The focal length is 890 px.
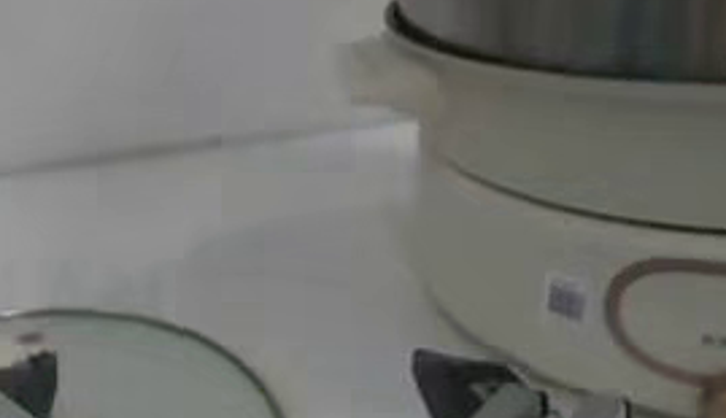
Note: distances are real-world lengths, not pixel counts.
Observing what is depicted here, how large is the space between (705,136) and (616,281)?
67 millimetres

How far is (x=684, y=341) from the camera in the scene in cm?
36.1

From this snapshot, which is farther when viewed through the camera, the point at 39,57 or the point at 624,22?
the point at 39,57

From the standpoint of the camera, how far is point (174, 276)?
51.5 centimetres

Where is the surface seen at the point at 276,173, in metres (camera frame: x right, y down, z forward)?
(-0.065, -0.026, 0.651)

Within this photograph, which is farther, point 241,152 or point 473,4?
point 241,152

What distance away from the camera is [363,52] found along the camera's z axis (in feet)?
1.403

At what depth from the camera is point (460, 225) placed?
412 millimetres

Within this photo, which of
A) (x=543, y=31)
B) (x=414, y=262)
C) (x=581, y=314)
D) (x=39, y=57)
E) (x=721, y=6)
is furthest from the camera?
(x=39, y=57)

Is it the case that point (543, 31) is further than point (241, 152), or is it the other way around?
point (241, 152)

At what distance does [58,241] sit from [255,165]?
167 mm

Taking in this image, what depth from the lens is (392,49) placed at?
1.349 ft

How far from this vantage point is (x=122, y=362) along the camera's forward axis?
0.431 meters

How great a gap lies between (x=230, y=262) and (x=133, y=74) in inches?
8.71

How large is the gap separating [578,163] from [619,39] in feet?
0.168

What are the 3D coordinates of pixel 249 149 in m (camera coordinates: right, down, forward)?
(-0.091, -0.047, 0.699)

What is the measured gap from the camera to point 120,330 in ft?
1.495

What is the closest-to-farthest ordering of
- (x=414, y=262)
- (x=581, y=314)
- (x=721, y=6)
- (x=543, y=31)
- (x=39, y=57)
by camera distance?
(x=721, y=6), (x=543, y=31), (x=581, y=314), (x=414, y=262), (x=39, y=57)

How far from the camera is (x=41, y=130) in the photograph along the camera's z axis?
0.672 metres

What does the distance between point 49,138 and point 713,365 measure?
50.4cm

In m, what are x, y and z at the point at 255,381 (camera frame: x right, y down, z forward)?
(-0.051, 0.079, 0.411)

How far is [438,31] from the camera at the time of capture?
38.7cm

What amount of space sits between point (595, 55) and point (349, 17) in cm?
38.8
